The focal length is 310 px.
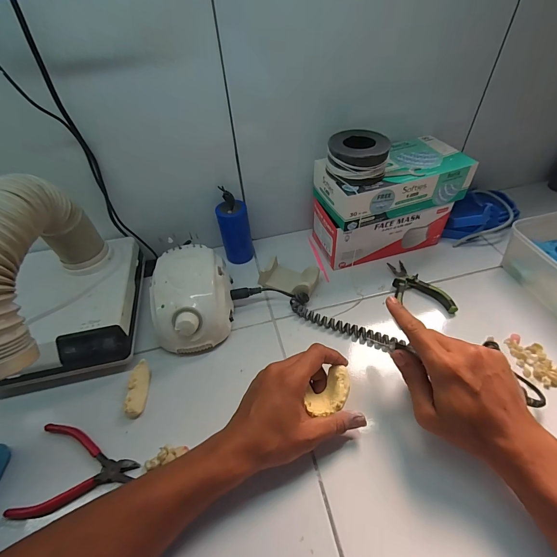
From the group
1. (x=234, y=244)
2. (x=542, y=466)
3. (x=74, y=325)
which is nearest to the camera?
(x=542, y=466)

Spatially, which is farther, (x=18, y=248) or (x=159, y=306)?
(x=159, y=306)

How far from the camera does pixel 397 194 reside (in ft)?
1.412

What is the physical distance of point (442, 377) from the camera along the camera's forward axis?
0.289 m

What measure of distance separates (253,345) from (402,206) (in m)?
0.295

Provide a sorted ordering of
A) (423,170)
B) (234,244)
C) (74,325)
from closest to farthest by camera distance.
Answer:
1. (74,325)
2. (423,170)
3. (234,244)

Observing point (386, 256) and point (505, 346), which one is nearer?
point (505, 346)

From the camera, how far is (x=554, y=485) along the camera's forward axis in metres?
0.247

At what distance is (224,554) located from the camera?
0.907ft

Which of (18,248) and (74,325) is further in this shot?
(74,325)

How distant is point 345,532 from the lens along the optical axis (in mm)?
286

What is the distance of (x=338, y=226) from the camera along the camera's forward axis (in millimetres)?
460

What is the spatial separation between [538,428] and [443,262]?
29.0cm

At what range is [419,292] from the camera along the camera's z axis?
0.474 metres

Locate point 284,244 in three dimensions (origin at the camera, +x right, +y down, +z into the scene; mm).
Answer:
(11, -64, 580)

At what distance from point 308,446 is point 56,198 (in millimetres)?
374

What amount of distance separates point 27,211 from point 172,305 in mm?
175

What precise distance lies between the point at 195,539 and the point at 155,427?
0.128 m

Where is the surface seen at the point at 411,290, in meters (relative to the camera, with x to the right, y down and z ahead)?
(0.208, 0.019, 0.481)

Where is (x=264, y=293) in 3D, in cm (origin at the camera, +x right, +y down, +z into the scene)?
(-2.3, 2.4, 48.7)

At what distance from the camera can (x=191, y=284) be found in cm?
41.1

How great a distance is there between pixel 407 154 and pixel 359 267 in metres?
0.188

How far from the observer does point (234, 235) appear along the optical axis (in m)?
0.500
